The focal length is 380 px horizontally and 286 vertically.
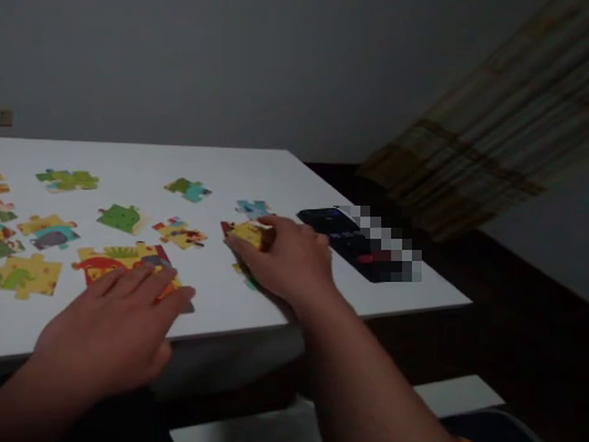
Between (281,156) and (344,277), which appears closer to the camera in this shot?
(344,277)

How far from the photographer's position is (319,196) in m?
0.697

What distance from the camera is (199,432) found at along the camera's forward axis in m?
0.541

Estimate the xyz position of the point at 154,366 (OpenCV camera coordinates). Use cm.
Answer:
(-11.0, 16.3, 30.9)

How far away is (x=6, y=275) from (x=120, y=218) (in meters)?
0.173

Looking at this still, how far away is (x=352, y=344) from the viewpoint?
395mm

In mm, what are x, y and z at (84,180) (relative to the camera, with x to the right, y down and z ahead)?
(-275, -74, 473)

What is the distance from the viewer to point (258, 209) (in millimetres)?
598

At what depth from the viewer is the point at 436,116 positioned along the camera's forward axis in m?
2.091

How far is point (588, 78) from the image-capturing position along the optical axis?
1800mm

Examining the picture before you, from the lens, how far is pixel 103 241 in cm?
39.9

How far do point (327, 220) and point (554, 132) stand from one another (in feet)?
5.149

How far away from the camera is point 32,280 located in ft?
1.024

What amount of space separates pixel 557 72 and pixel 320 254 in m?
1.749

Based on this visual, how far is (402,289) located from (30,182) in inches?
20.63

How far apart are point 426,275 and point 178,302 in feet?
1.251

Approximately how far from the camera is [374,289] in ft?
1.932

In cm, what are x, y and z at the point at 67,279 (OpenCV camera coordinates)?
(-21.6, 8.1, 33.8)

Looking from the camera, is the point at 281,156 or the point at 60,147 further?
the point at 281,156

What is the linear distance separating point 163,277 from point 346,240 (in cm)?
30.6
